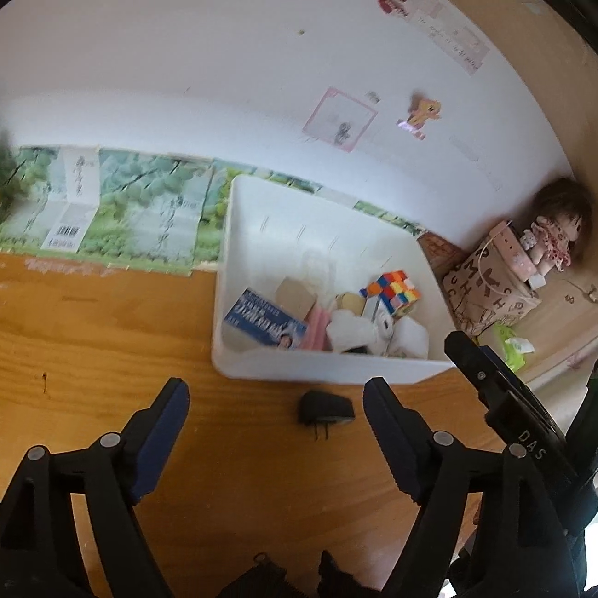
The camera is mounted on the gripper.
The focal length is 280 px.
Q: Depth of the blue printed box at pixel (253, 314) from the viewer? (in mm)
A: 290 mm.
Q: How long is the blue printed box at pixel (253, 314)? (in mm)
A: 78 mm.
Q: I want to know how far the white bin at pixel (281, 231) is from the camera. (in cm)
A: 41.9 cm.
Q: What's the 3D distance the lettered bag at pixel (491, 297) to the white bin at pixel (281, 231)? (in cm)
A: 42.2 cm.
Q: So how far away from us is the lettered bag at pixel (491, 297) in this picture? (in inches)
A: 17.0 in.
